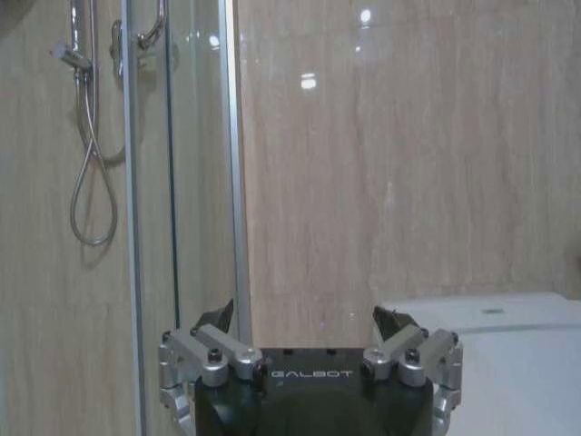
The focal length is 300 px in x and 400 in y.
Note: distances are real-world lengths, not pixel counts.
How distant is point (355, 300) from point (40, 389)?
106.4 cm

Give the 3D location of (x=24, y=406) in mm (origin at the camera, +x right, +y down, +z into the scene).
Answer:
(-896, 458, 986)

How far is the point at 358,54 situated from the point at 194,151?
0.56m

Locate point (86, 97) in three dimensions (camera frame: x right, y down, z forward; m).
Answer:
(-0.676, -0.311, 0.961)

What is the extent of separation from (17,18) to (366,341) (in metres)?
1.46

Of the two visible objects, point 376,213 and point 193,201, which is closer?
point 193,201

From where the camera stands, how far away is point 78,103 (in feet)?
3.17

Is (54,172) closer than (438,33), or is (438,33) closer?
(438,33)

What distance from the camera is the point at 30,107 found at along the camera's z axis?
1034 millimetres

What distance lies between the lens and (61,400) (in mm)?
974

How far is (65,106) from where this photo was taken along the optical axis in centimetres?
102.0

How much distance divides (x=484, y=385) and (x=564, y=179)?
0.64 meters

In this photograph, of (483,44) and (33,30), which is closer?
(483,44)

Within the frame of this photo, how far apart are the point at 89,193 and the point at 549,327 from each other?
4.107 ft

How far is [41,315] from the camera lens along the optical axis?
1.00 meters

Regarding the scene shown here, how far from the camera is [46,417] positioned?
0.98 meters

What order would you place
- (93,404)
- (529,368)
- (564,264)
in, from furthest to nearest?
(93,404)
(564,264)
(529,368)

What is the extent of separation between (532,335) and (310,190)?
1.898ft

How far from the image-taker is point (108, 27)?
96.4 centimetres

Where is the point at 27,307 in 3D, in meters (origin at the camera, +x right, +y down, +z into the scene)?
(-0.906, 0.215, 1.005)

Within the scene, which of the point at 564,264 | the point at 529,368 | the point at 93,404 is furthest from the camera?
the point at 93,404

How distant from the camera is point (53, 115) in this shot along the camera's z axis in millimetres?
1023

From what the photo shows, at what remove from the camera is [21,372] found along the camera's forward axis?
3.261 ft
